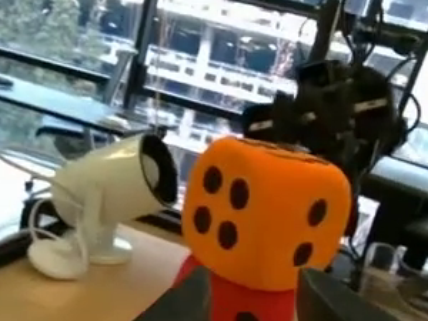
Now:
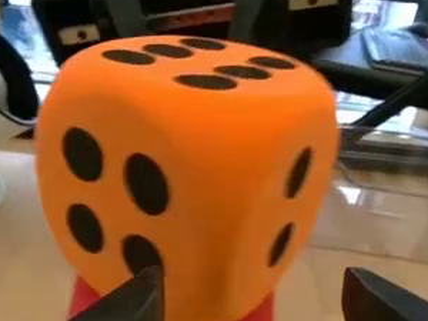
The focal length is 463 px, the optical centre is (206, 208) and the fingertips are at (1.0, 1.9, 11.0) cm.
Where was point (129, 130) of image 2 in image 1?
[237, 167]
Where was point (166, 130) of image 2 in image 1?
[255, 167]
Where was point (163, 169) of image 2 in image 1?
[249, 188]
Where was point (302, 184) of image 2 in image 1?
[321, 221]
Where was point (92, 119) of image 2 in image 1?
[221, 161]
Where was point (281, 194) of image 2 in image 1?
[305, 221]
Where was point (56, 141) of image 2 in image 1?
[202, 174]
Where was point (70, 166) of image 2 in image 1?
[204, 186]
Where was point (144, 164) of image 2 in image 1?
[241, 184]
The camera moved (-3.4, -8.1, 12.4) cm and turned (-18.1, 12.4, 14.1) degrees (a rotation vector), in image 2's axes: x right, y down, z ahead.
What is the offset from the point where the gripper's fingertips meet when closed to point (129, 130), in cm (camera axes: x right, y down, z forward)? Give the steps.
Same point in image 1: (237, 167)
Lens distortion: small
With the camera's turn undone = (237, 167) rotated by (18.1, -12.4, -14.1) degrees = (103, 15)
Parallax in y = 15 - 130 = -115 px
Pixels from centre = 15 - 208 = -193 px
Depth = (focal length * move down - pixels from centre * move ahead) / parallax = (463 * (-8.1) - (-193) * 12.4) / (-115) = (-3750.3 - (-2393.2)) / (-115) = -1357.1 / (-115) = 11.8 cm
Right of the camera = (x - centre x) * depth / focal length = (129 - 206) * 11.8 / 463 = -2.0 cm
Down from the camera = (y - centre y) * depth / focal length = (130 - 208) * 11.8 / 463 = -2.0 cm
From the fingertips = (right, down, depth) - fingertips = (-2.0, -2.0, 11.8) - (1.0, 1.9, 11.0) = (-3.0, -3.9, 0.8) cm
If I closed now, would that point be between the fingertips? no
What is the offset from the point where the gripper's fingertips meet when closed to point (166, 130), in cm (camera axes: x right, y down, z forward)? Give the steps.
Same point in image 1: (255, 167)
Lens distortion: small
With the camera's turn undone = (255, 167) rotated by (18.1, -12.4, -14.1) degrees = (123, 11)
Parallax in y = 11 - 130 = -119 px
Pixels from centre = 11 - 208 = -197 px
Depth = (focal length * move down - pixels from centre * move ahead) / parallax = (463 * (-8.1) - (-197) * 12.4) / (-119) = (-3750.3 - (-2442.8)) / (-119) = -1307.5 / (-119) = 11.0 cm
Right of the camera = (x - centre x) * depth / focal length = (166 - 206) * 11.0 / 463 = -1.0 cm
Down from the camera = (y - centre y) * depth / focal length = (130 - 208) * 11.0 / 463 = -1.9 cm
From the fingertips = (right, down, depth) - fingertips = (-1.0, -1.9, 11.0) - (1.0, 1.9, 11.0) = (-2.0, -3.8, 0.0) cm
If I closed now, would that point be between the fingertips? no
